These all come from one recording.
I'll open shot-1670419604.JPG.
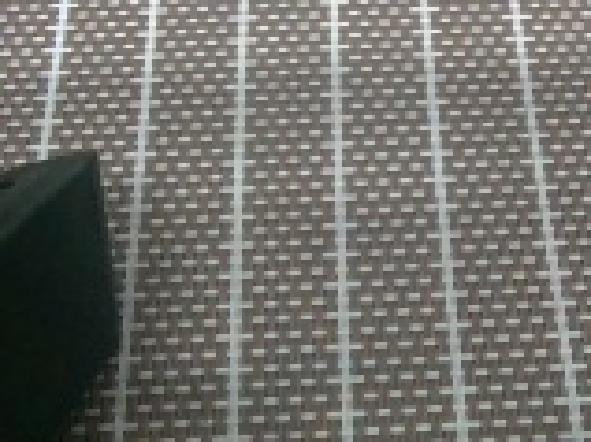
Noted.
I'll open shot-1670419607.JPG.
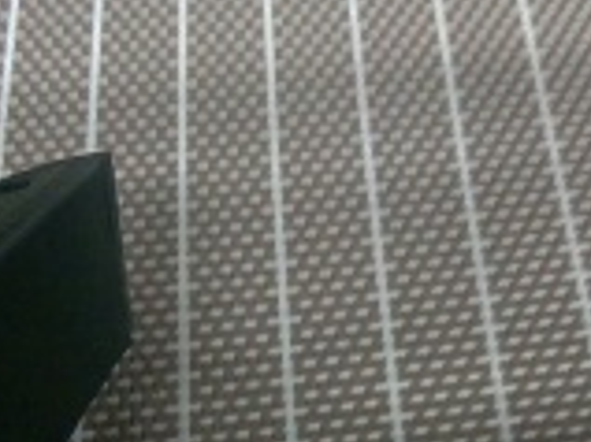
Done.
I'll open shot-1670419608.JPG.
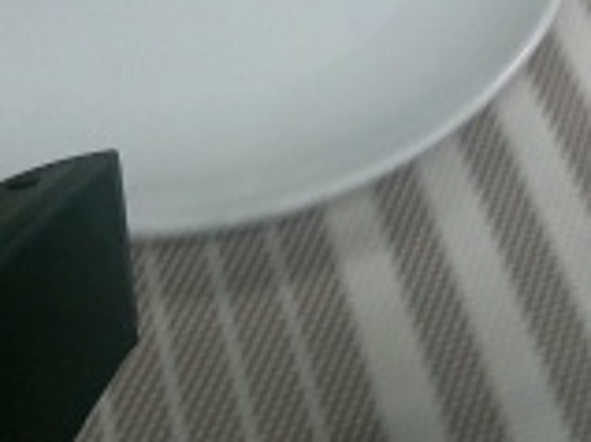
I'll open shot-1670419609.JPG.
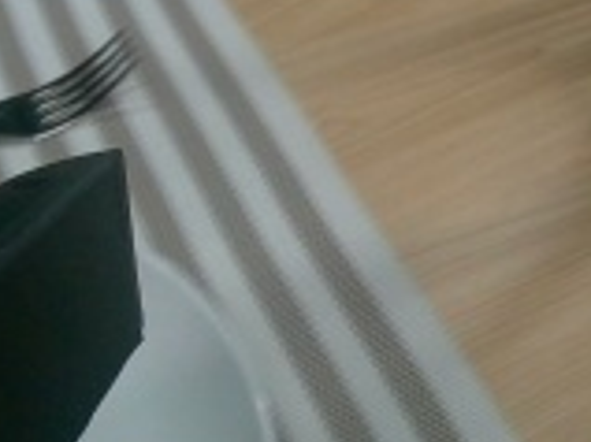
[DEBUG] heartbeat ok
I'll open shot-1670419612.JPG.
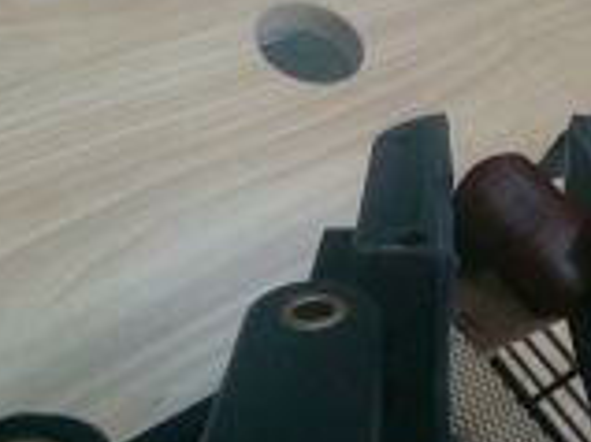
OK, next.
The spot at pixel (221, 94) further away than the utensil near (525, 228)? Yes
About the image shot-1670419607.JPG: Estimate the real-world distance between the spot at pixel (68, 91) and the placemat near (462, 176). 0.058 meters
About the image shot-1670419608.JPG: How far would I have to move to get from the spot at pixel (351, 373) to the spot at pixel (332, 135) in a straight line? 0.050 meters
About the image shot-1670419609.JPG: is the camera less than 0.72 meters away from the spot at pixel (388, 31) Yes
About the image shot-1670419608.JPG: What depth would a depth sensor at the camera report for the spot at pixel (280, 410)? 0.162 meters
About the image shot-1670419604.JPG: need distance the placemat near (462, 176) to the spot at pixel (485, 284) 0.014 meters
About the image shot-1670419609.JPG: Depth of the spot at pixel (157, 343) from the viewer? 0.254 meters
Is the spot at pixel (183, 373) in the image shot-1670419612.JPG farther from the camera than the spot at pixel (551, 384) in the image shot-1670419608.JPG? Yes
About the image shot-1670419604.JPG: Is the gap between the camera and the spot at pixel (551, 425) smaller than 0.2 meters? Yes
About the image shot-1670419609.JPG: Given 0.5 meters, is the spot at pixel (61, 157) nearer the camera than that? Yes
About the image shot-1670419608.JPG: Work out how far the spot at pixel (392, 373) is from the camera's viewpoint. 0.163 meters
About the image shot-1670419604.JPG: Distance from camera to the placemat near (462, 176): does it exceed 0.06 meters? Yes
